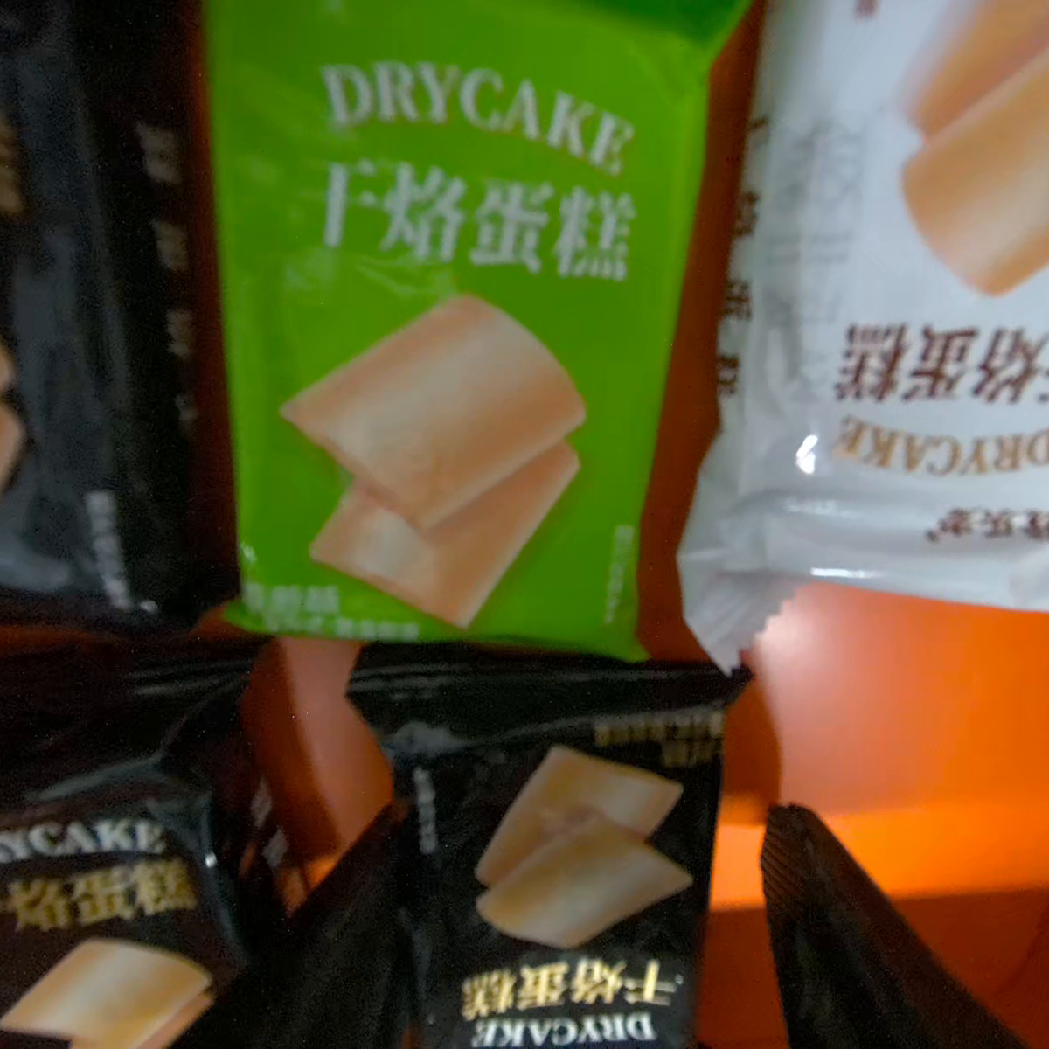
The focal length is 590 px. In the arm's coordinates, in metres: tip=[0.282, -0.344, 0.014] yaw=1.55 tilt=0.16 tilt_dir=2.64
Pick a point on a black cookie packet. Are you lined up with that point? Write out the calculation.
Black cookie packet: at (68, 846)
Going straight down, the gripper lands at: (600, 843)
Offset right in the picture ≈ -0.066 m
Offset up in the picture ≈ 0.019 m
Picture right, in the arm's axes = (cos(yaw), sin(yaw)) = (cos(1.55), sin(1.55)) = (0.021, 1.000)
Picture up, in the arm's axes = (-sin(yaw), cos(yaw)) = (-1.000, 0.021)
Move = offset right × picture right + offset up × picture up = -0.066 × (0.021, 1.000) + 0.019 × (-1.000, 0.021) = (-0.020, -0.066) m
Target = tip + move = (0.282, -0.344) + (-0.020, -0.066) = (0.262, -0.410) m
Distance to move = √((-0.020)² + (-0.066)²) = 0.069 m
Lined up (within 0.02 m)? 0.069 ≥ 0.02, so no
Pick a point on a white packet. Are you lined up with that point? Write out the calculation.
White packet: at (989, 150)
Going straight down, the gripper lands at: (600, 843)
Offset right in the picture ≈ 0.035 m
Offset up in the picture ≈ 0.090 m
Picture right, in the arm's axes = (cos(yaw), sin(yaw)) = (cos(1.55), sin(1.55)) = (0.021, 1.000)
Picture up, in the arm's axes = (-sin(yaw), cos(yaw)) = (-1.000, 0.021)
Move = offset right × picture right + offset up × picture up = 0.035 × (0.021, 1.000) + 0.090 × (-1.000, 0.021) = (-0.089, 0.037) m
Target = tip + move = (0.282, -0.344) + (-0.089, 0.037) = (0.193, -0.307) m
Distance to move = √((-0.089)² + 0.037²) = 0.096 m
Lined up (within 0.02 m)? 0.096 ≥ 0.02, so no
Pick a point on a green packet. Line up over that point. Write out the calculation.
Green packet: at (459, 155)
Going straight down, the gripper lands at: (600, 843)
Offset right in the picture ≈ -0.013 m
Offset up in the picture ≈ 0.090 m
Picture right, in the arm's axes = (cos(yaw), sin(yaw)) = (cos(1.55), sin(1.55)) = (0.021, 1.000)
Picture up, in the arm's axes = (-sin(yaw), cos(yaw)) = (-1.000, 0.021)
Move = offset right × picture right + offset up × picture up = -0.013 × (0.021, 1.000) + 0.090 × (-1.000, 0.021) = (-0.090, -0.011) m
Target = tip + move = (0.282, -0.344) + (-0.090, -0.011) = (0.192, -0.355) m
Distance to move = √((-0.090)² + (-0.011)²) = 0.091 m
Already lined up (within 0.02 m)? 0.091 ≥ 0.02, so no
